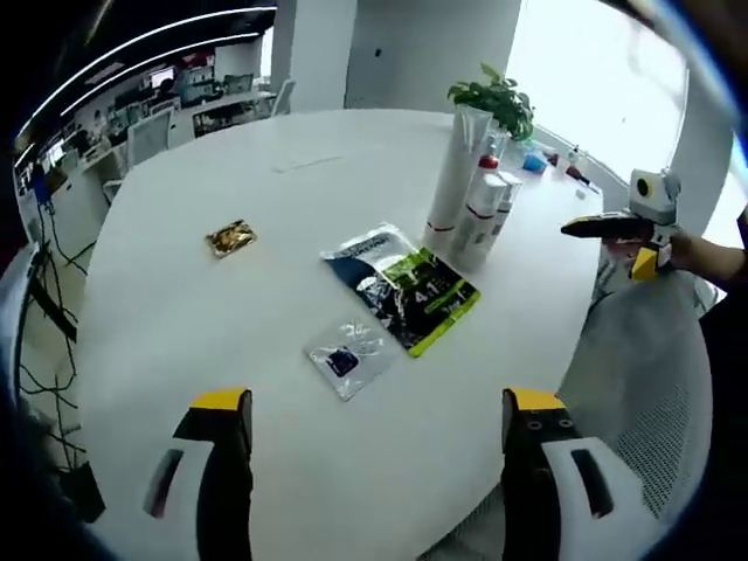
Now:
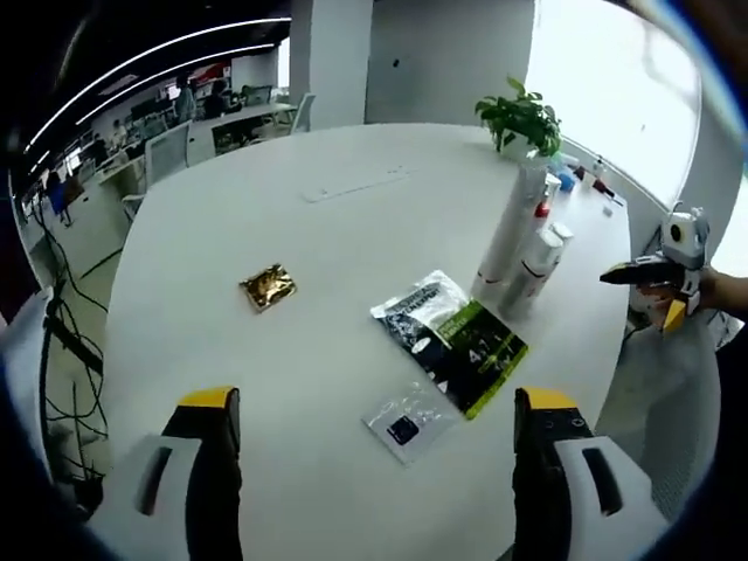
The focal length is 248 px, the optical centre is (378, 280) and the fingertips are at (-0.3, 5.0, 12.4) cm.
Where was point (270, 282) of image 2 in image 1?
[233, 234]
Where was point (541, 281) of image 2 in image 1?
[491, 227]
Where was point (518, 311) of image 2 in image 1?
[469, 258]
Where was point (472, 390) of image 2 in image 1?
[418, 329]
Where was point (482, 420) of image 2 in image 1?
[427, 358]
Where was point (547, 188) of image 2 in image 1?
[493, 141]
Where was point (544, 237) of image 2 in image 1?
[486, 180]
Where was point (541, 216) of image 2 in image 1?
[488, 168]
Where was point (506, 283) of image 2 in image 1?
[454, 230]
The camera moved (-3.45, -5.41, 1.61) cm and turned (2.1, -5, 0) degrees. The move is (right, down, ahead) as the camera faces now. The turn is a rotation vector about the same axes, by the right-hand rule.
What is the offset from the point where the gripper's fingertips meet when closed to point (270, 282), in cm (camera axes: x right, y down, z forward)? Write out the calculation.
In image 1: (233, 234)
Lens distortion: too large to triangulate
Depth by eye: about 30.0 cm
Right of the camera: about -14.0 cm
Down from the camera: about 0.3 cm
Offset = (right, down, depth) - fingertips = (-14.0, 0.3, 30.0) - (-0.3, 5.0, 12.4) = (-13.7, -4.7, 17.6) cm
Would closing now pinch that exact spot? no
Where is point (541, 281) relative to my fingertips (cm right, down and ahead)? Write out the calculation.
In image 1: (491, 227)
Lens distortion: too large to triangulate
Depth by eye: about 23.1 cm
Right of the camera: about 18.0 cm
Down from the camera: about 0.1 cm
Offset = (right, down, depth) - fingertips = (18.0, 0.1, 23.1) - (-0.3, 5.0, 12.4) = (18.3, -4.9, 10.7) cm
Would closing now pinch that exact spot? no
